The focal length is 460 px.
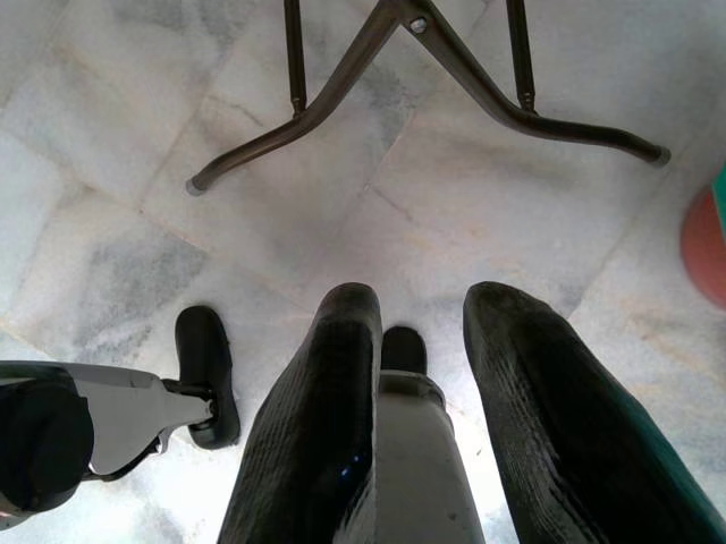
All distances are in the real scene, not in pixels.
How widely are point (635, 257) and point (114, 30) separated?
2.759 feet

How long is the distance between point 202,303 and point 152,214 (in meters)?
0.154

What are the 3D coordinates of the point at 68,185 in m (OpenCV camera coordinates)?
(-0.458, -0.128, 0.695)

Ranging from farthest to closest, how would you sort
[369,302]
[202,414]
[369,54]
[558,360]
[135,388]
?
[202,414]
[135,388]
[369,54]
[369,302]
[558,360]

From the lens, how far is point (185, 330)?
2.083ft

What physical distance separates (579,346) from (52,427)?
0.352m

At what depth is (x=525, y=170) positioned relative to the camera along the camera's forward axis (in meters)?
0.630

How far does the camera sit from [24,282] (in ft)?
2.267

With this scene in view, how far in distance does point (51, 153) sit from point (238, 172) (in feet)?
1.006

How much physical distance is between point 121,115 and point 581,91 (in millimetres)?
673

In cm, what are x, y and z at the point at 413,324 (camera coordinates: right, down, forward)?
(6.4, 7.8, 63.1)

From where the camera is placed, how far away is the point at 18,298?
690 millimetres

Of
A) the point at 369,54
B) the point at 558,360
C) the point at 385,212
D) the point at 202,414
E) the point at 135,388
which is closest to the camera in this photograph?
the point at 558,360

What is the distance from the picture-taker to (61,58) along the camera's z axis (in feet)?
2.335

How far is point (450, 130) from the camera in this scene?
0.639m

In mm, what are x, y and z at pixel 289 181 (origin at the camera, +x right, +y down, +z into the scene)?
(-111, -125, 658)

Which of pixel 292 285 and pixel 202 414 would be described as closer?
pixel 202 414

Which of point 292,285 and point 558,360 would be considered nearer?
point 558,360

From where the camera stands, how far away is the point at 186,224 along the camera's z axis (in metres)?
0.670

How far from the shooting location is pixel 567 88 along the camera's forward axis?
62.8 cm

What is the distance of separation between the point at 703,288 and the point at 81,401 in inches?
27.83

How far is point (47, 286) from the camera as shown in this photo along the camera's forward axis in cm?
68.7

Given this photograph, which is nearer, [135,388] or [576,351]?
[576,351]
